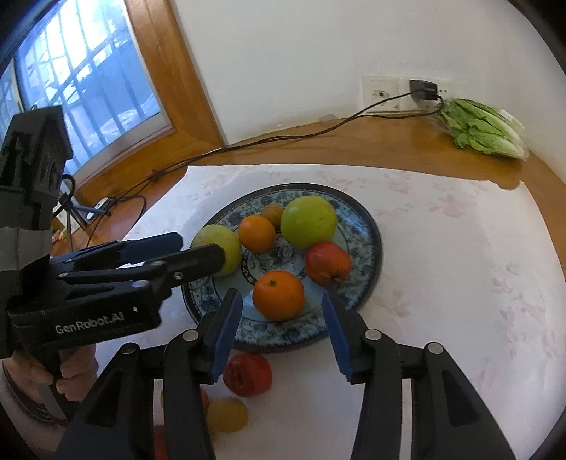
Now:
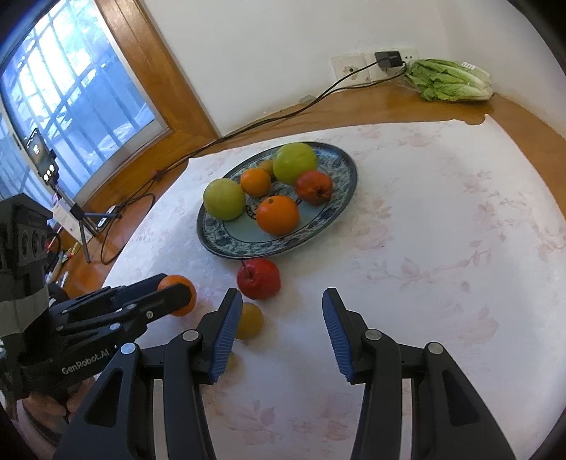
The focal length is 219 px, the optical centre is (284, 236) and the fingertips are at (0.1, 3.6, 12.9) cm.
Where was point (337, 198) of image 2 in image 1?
[353, 282]
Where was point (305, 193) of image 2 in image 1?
[316, 276]
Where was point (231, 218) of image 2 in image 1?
[222, 274]
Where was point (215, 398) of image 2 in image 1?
out of view
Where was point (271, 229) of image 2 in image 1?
[268, 314]
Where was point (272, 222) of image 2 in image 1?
[271, 308]
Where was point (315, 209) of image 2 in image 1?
[322, 288]
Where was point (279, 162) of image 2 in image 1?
[291, 221]
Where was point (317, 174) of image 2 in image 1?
[334, 250]
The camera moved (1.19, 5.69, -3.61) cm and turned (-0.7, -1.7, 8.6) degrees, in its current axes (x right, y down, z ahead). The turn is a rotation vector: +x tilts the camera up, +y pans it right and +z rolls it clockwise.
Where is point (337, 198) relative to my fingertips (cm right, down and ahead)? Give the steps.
In image 1: (353, 282)
Lens distortion: small
Corrected for the turn = (353, 282) rotated by (0.7, 1.7, -8.6) degrees = (366, 268)
Shift in y = 268 - 198 = 70 px
Pixels from centre = 268 - 236 = 32 px
Depth = (focal length * move down - pixels from centre * move ahead) / shift = (219 * 5.69 - 32 * (-3.61)) / 70 = (1246.11 - (-115.52)) / 70 = 1361.63 / 70 = 19.5 cm
Right of the camera ~ 4.9 cm
Down from the camera ~ -3.5 cm
From the fingertips = (right, down, depth) - fingertips = (4.9, -3.5, 19.5) - (0.1, 3.6, 12.9) = (4.8, -7.1, 6.6) cm
If I closed now, would that point be between the fingertips? no
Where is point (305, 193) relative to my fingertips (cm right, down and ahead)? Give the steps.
In image 1: (316, 276)
Lens distortion: small
Corrected for the turn = (316, 276) rotated by (0.7, 1.7, -8.6) degrees = (328, 268)
Shift in y = 268 - 193 = 75 px
Pixels from centre = 268 - 236 = 32 px
Depth = (focal length * move down - pixels from centre * move ahead) / shift = (219 * 5.69 - 32 * (-3.61)) / 75 = (1246.11 - (-115.52)) / 75 = 1361.63 / 75 = 18.2 cm
Right of the camera = (x - centre x) * depth / focal length = (305 - 284) * 18.2 / 219 = 1.7 cm
Down from the camera = (y - centre y) * depth / focal length = (193 - 236) * 18.2 / 219 = -3.6 cm
From the fingertips = (right, down, depth) - fingertips = (1.7, -3.6, 18.2) - (0.1, 3.6, 12.9) = (1.6, -7.2, 5.3) cm
If I closed now, would that point be between the fingertips? no
